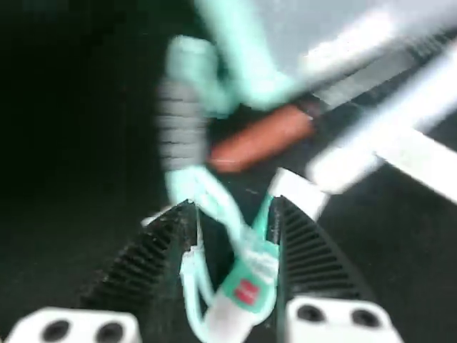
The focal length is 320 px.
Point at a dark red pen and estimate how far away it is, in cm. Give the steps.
Pixel: (260, 138)
Edges: (211, 165), (309, 114)
Size in pixels = √((309 - 211)² + (165 - 114)²) = 110 px
Actual size ≈ 4.9 cm
Distance = focal length · actual size / size in pixels = 320 · 4.9 / 110 = 14.3 cm
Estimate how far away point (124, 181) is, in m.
0.15
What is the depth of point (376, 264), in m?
0.17
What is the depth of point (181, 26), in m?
0.13
